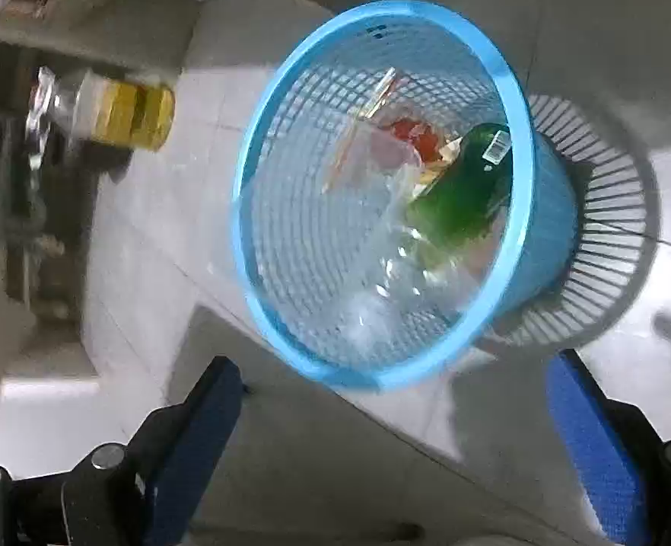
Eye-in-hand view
### How far does the camera sit from pixel x=502, y=375 (m)?
around 0.418 meters

### distance from camera to pixel x=618, y=482 (m)?
around 0.062 meters

### depth check: pixel x=451, y=483 beyond pixel x=631, y=62? (Y/N)
Y

